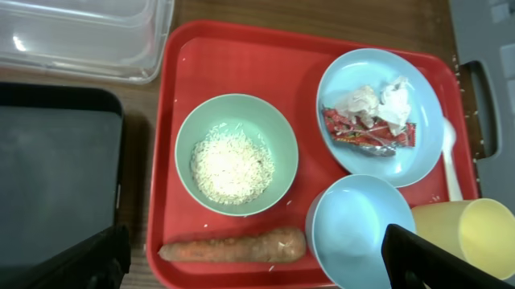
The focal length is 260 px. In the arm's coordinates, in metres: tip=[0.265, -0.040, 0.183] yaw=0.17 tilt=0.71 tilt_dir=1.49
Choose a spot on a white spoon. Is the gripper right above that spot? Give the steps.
White spoon: at (449, 132)
Going straight down, the gripper lands at: (218, 216)
Offset right in the image ≈ 0.314 m
Offset up in the image ≈ 0.114 m
Image right, in the arm's axes = (cos(yaw), sin(yaw)) = (cos(0.17), sin(0.17)) = (0.986, 0.169)
Image up, in the arm's axes = (-sin(yaw), cos(yaw)) = (-0.169, 0.986)
Move = offset right * image right + offset up * image up = 0.314 * (0.986, 0.169) + 0.114 * (-0.169, 0.986) = (0.290, 0.165) m
Goal = tip + move = (0.265, -0.040) + (0.290, 0.165) = (0.555, 0.125) m
Length of the move = sqrt(0.290^2 + 0.165^2) = 0.334 m
Lined up (within 0.02 m)? 0.334 >= 0.02, so no
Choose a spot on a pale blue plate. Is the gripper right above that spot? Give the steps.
Pale blue plate: at (368, 67)
Going straight down, the gripper lands at: (218, 216)
Offset right in the image ≈ 0.197 m
Offset up in the image ≈ 0.200 m
Image right, in the arm's axes = (cos(yaw), sin(yaw)) = (cos(0.17), sin(0.17)) = (0.986, 0.169)
Image up, in the arm's axes = (-sin(yaw), cos(yaw)) = (-0.169, 0.986)
Move = offset right * image right + offset up * image up = 0.197 * (0.986, 0.169) + 0.200 * (-0.169, 0.986) = (0.160, 0.230) m
Goal = tip + move = (0.265, -0.040) + (0.160, 0.230) = (0.425, 0.190) m
Length of the move = sqrt(0.160^2 + 0.230^2) = 0.280 m
Lined up (within 0.02 m)? 0.280 >= 0.02, so no
